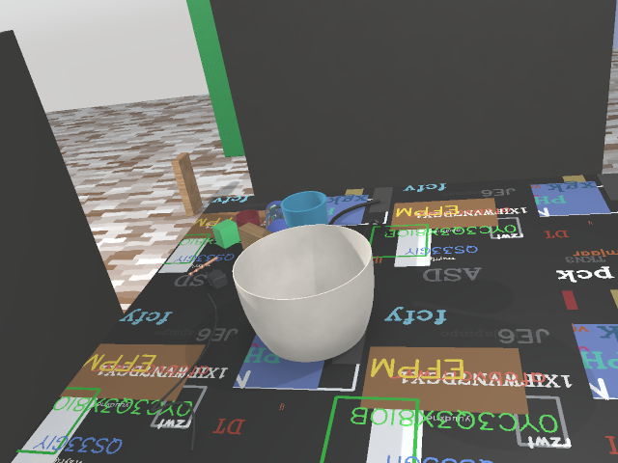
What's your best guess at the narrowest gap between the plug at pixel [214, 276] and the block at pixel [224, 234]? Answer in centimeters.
Around 8.0 centimetres.
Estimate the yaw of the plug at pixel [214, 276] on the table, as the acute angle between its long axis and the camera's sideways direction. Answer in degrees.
Around 58 degrees.
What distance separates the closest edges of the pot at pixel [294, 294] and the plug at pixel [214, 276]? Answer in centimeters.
Around 10.7 centimetres.
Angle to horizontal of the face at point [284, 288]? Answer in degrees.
Around 74 degrees.
